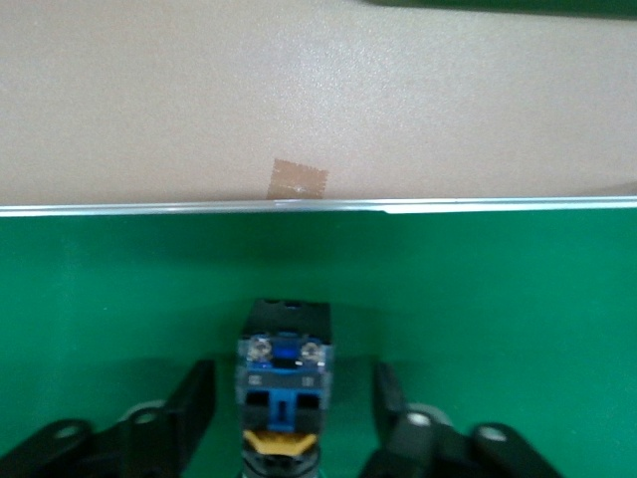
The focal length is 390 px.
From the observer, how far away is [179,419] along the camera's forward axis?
120 millimetres

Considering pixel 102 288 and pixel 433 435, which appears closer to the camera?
pixel 433 435

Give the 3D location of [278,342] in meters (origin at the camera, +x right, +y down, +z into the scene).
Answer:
(-0.013, 0.032, 0.121)

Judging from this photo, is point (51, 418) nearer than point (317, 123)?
Yes

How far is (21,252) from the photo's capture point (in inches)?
5.62

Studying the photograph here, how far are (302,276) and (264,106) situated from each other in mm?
100

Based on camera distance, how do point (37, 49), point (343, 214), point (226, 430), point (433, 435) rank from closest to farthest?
1. point (433, 435)
2. point (343, 214)
3. point (226, 430)
4. point (37, 49)

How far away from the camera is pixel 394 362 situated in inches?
6.04

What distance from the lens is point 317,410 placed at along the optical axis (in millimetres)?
119

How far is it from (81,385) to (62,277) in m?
0.046

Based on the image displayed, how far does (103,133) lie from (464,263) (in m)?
0.189

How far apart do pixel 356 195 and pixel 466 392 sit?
108mm

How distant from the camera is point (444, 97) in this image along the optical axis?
0.197m

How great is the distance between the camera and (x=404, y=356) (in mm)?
153

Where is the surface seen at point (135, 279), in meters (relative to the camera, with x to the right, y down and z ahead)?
(-0.070, 0.015, 0.145)

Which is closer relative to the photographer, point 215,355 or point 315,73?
point 215,355

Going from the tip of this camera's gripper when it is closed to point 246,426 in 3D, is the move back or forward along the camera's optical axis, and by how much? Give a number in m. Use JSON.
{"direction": "back", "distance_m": 0.042}

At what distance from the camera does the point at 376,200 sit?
206 millimetres

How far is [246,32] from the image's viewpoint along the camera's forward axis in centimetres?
19.0

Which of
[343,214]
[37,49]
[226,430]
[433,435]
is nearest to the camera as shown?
[433,435]

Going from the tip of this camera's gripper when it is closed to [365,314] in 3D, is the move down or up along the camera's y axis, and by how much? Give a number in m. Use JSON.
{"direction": "up", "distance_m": 0.031}

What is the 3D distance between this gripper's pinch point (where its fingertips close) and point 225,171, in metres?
0.112

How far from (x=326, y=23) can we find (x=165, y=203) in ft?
0.410

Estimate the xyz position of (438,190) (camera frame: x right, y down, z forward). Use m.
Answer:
(0.063, -0.027, 0.208)

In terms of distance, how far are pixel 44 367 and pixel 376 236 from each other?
0.467ft

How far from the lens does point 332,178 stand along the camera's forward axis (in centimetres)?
20.6

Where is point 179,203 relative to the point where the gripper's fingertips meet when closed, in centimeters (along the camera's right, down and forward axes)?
(-6.6, -8.0, 4.5)
